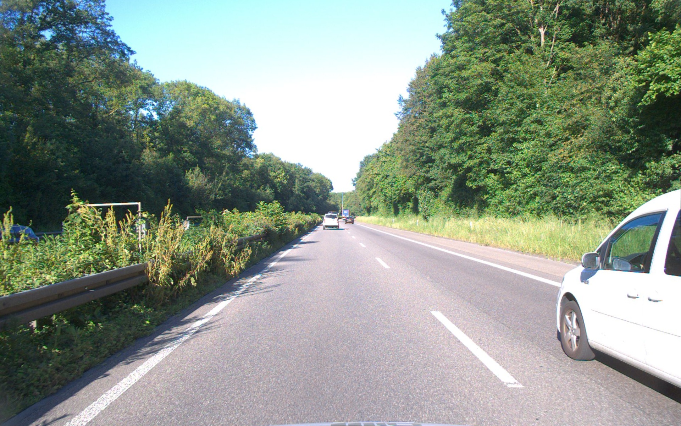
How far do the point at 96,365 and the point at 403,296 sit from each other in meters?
6.78

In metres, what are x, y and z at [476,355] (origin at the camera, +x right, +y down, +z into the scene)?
(1.49, 1.58, 6.51)

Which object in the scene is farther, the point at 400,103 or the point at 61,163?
the point at 400,103

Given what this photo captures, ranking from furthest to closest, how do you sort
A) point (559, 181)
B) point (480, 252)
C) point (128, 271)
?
point (559, 181)
point (480, 252)
point (128, 271)

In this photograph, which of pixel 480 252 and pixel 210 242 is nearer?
pixel 210 242

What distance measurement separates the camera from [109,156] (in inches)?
2102

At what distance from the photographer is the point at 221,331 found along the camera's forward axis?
785 cm

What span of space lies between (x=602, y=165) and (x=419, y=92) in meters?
45.1

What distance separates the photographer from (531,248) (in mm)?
24314

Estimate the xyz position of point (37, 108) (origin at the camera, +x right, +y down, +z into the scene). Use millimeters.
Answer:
(-24036, -7503, 44526)

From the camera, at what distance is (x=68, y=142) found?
45472mm

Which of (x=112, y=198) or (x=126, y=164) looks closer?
(x=112, y=198)

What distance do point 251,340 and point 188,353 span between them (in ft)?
3.07

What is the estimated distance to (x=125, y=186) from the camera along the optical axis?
51.8 meters

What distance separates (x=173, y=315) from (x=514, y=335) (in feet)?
16.5

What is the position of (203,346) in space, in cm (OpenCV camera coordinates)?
(-171, 156, 687)

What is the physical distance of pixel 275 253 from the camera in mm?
23938

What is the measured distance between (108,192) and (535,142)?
116ft

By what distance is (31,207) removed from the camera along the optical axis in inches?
1445

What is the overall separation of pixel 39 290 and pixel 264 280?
8.05 m

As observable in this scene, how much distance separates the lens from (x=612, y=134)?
78.9 ft

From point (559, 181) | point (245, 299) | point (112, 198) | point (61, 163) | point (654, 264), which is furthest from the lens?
point (112, 198)

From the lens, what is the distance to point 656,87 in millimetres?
17827
